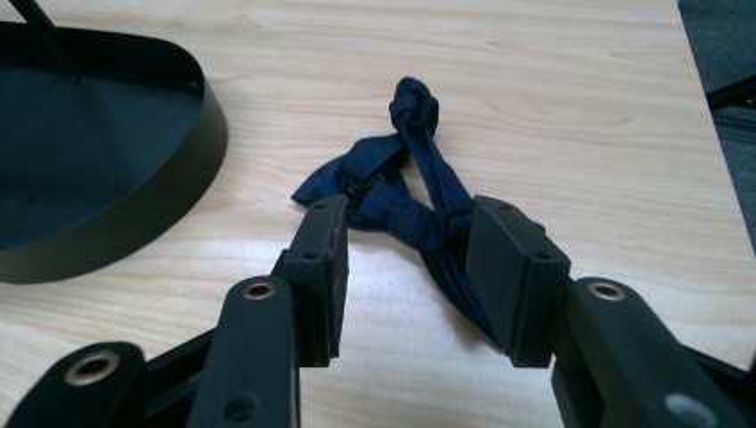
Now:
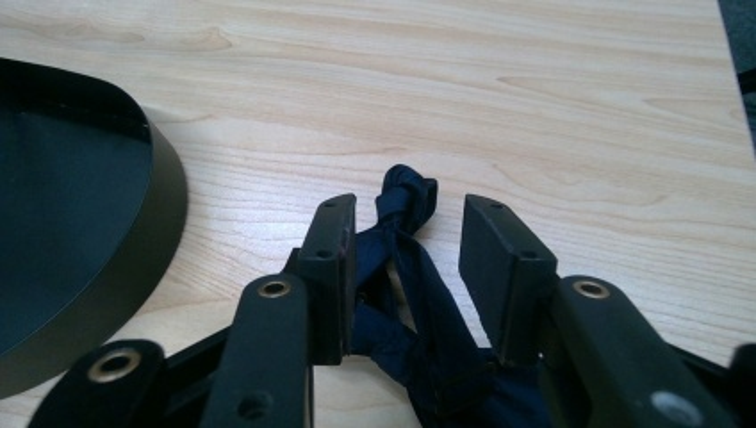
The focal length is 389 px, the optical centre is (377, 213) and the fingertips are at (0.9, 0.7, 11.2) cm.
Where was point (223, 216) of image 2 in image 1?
[258, 145]
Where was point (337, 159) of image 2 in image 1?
[354, 102]
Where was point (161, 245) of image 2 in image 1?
[205, 166]
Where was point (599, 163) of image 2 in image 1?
[574, 97]
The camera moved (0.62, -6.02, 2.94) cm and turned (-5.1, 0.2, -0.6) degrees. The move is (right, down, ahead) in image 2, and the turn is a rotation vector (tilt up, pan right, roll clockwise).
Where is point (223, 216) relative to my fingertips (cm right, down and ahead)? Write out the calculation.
Match in image 1: (258, 145)
Lens distortion: small
With the camera's turn undone = (258, 145) rotated by (5.1, -0.2, 0.6) degrees = (255, 107)
Shift in y = 107 - 216 = -109 px
Pixels from centre = 107 - 213 = -106 px
Depth = (focal length * move down - pixels from centre * move ahead) / shift = (389 * (-6.02) - (-106) * 2.94) / (-109) = (-2341.78 - (-311.64)) / (-109) = -2030.14 / (-109) = 18.6 cm
Right of the camera = (x - centre x) * depth / focal length = (223 - 377) * 18.6 / 389 = -7.4 cm
Down from the camera = (y - centre y) * depth / focal length = (216 - 213) * 18.6 / 389 = 0.1 cm
Offset = (right, down, depth) - fingertips = (-7.4, 0.1, 18.6) - (0.9, 0.7, 11.2) = (-8.3, -0.6, 7.4) cm
Between the fingers? no
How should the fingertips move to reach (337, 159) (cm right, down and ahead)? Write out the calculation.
Match in image 1: (354, 102)
Lens distortion: small
With the camera's turn undone = (354, 102) rotated by (5.1, -0.2, 0.6) degrees = (353, 63)
Shift in y = 63 - 159 = -96 px
Pixels from centre = 63 - 213 = -150 px
Depth = (focal length * move down - pixels from centre * move ahead) / shift = (389 * (-6.02) - (-150) * 2.94) / (-96) = (-2341.78 - (-441)) / (-96) = -1900.78 / (-96) = 19.8 cm
Right of the camera = (x - centre x) * depth / focal length = (337 - 377) * 19.8 / 389 = -2.0 cm
Down from the camera = (y - centre y) * depth / focal length = (159 - 213) * 19.8 / 389 = -2.7 cm
Offset = (right, down, depth) - fingertips = (-2.0, -2.7, 19.8) - (0.9, 0.7, 11.2) = (-2.9, -3.4, 8.6) cm
Between the fingers? no
